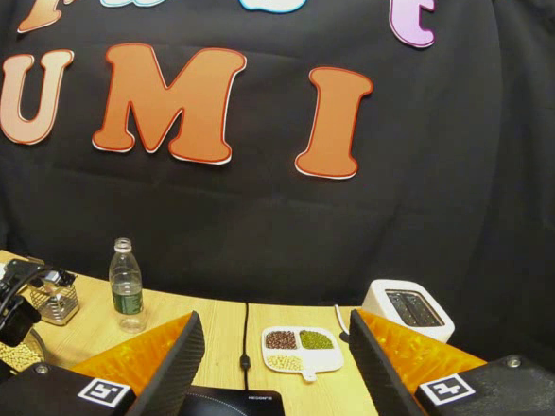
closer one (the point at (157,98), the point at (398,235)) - the point at (157,98)
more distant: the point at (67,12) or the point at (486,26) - the point at (486,26)
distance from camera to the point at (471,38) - 0.602 m
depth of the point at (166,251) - 0.670 m
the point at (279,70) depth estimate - 0.590 m
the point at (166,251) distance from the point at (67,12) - 0.778 m
